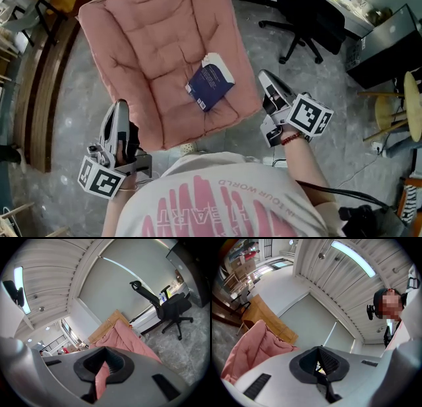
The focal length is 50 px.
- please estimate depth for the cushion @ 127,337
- The depth is 42.9 centimetres.
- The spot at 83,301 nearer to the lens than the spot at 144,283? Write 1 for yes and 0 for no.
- 0
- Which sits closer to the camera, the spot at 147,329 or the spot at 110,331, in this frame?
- It looks like the spot at 110,331 is nearer.
